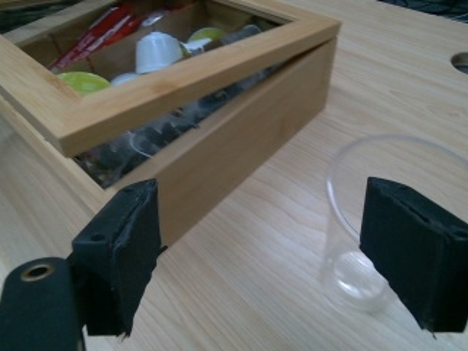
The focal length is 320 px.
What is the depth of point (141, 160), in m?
0.198
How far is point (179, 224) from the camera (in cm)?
22.5
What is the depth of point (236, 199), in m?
0.254
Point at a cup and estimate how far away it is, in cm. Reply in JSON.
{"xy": [160, 47], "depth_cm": 27.5}
